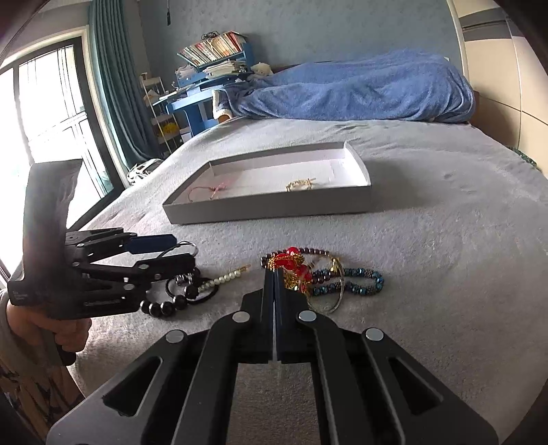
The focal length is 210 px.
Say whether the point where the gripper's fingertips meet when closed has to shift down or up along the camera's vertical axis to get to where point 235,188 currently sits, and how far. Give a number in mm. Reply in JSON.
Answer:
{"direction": "up", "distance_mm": 99}

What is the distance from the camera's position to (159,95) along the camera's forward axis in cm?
171.8

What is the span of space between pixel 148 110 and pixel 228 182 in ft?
6.913

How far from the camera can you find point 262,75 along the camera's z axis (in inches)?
55.65

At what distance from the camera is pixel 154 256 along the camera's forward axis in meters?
0.238

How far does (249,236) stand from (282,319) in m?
0.174

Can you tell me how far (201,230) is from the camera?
27.9 cm

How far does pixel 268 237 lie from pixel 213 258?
0.218 feet

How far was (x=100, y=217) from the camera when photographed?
1.284 ft

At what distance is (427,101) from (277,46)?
1382 millimetres

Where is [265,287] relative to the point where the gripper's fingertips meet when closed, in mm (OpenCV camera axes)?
(-4, -5, -27)

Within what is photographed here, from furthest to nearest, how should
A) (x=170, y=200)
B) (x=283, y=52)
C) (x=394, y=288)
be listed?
(x=283, y=52) > (x=170, y=200) > (x=394, y=288)

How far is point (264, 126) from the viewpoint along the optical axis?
33.15 inches

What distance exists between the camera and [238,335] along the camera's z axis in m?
0.069

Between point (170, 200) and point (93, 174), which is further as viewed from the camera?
point (93, 174)

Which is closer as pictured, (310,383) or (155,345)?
(155,345)

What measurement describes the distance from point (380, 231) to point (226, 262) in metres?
0.170

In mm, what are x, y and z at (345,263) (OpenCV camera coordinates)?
(70, 36, 187)

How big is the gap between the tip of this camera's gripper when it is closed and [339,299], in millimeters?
65

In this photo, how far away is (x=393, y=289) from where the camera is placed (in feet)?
0.490

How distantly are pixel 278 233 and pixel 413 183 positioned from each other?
9.09 inches

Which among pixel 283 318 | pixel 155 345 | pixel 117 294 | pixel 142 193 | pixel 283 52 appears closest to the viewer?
pixel 155 345

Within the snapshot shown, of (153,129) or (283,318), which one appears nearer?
(283,318)

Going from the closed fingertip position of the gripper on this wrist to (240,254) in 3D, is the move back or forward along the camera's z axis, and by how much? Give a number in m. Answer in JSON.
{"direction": "forward", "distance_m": 0.095}

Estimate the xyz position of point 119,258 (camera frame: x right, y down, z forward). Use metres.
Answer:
(-0.234, 0.052, 0.260)

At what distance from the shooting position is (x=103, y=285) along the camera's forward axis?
0.337 feet

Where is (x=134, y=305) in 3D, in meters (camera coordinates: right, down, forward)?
(-0.090, 0.054, 0.111)
